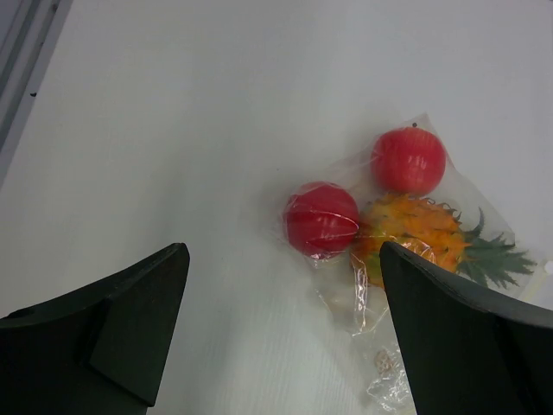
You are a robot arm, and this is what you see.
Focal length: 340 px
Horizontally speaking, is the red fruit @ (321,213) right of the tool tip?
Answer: yes
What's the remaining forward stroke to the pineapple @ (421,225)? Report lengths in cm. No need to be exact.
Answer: 10 cm
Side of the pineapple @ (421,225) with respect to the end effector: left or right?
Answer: right
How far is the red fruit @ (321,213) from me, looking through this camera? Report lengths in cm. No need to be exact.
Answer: 30 cm
